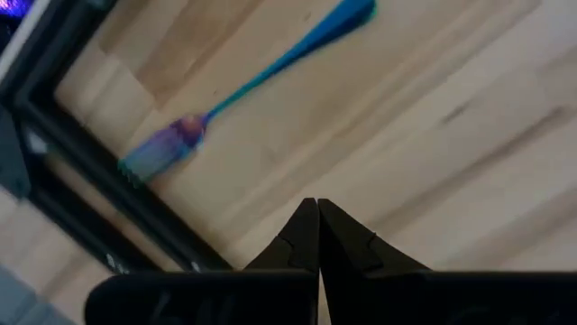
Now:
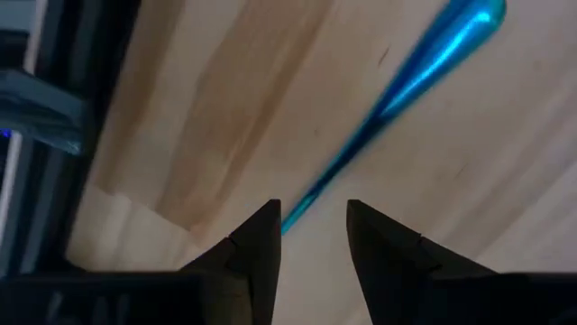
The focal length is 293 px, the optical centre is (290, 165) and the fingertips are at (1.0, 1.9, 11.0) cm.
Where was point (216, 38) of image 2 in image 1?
out of view
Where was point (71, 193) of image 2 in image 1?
[79, 41]
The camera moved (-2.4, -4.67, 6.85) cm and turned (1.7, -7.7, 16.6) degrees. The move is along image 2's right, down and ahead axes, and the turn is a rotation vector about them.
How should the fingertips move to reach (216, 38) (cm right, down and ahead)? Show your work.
In image 1: out of view, so can't triangulate
Estimated depth ≈ 10.8 cm
Right of the camera = (x − centre x) × depth / focal length = (216 − 290) × 10.8 / 293 = -2.7 cm
Down from the camera = (y − centre y) × depth / focal length = (38 − 165) × 10.8 / 293 = -4.7 cm
From the fingertips = (right, down, depth) − fingertips = (-2.7, -4.7, 10.8) − (1.0, 1.9, 11.0) = (-3.7, -6.6, -0.2) cm
If I closed now, would that point be between the fingertips? no
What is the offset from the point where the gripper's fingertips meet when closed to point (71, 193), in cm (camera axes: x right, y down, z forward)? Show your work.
In image 1: (79, 41)
Lens distortion: small
With the camera's turn undone = (79, 41) rotated by (-1.7, 7.7, -16.6) degrees = (113, 115)
Parallax in y = 115 − 193 = -78 px
Pixels from centre = 115 − 165 = -50 px
Depth = (focal length × move down − pixels from centre × move ahead) / parallax = (293 × (-4.67) − (-50) × 6.85) / (-78) = (-1368.31 − (-342.5)) / (-78) = -1025.81 / (-78) = 13.2 cm
Right of the camera = (x − centre x) × depth / focal length = (71 − 290) × 13.2 / 293 = -9.9 cm
Down from the camera = (y − centre y) × depth / focal length = (193 − 165) × 13.2 / 293 = 1.3 cm
From the fingertips = (right, down, depth) − fingertips = (-9.9, 1.3, 13.2) − (1.0, 1.9, 11.0) = (-10.9, -0.6, 2.2) cm
If I closed now, would that point be between the fingertips? no
